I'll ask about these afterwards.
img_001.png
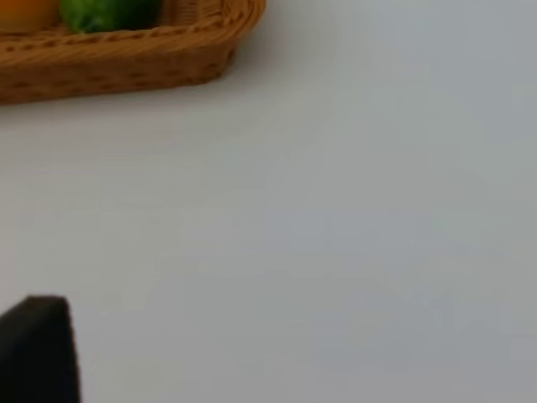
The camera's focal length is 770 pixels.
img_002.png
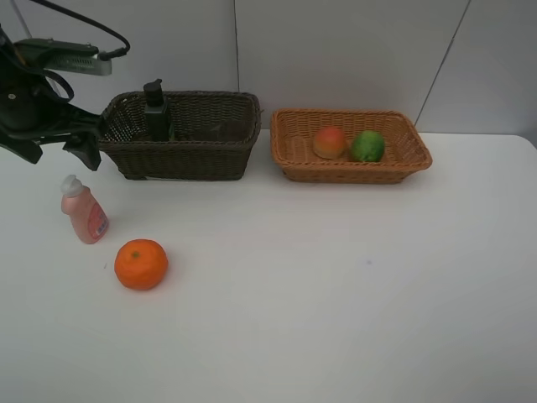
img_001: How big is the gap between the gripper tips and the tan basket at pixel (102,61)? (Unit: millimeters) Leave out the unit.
385
